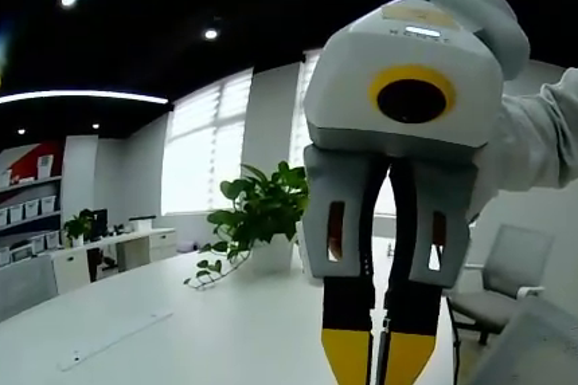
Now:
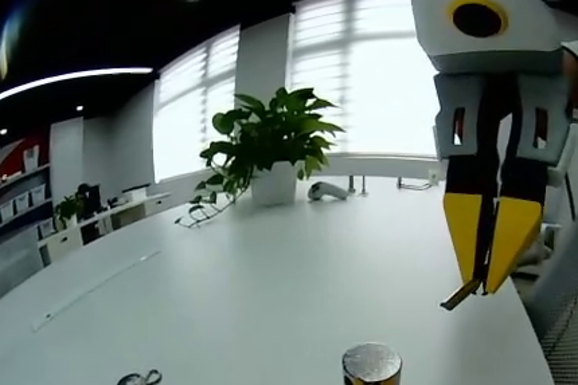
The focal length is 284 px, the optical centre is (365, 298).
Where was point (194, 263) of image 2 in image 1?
[203, 334]
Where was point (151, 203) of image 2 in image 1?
[155, 236]
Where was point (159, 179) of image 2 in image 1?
[165, 212]
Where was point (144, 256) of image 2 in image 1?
[158, 316]
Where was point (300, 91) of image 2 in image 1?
[299, 169]
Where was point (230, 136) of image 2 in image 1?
[235, 201]
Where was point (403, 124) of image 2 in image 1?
hidden
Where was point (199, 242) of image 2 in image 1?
[206, 306]
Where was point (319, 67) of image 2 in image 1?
hidden
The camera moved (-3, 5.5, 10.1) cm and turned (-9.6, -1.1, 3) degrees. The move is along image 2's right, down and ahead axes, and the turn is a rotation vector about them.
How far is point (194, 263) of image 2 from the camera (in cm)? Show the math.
In image 1: (203, 334)
Lens distortion: too large to triangulate
Depth by eye ~ 35.8 cm
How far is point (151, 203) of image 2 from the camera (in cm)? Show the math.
In image 1: (155, 236)
Lens distortion: too large to triangulate
Depth by eye ~ 228.4 cm
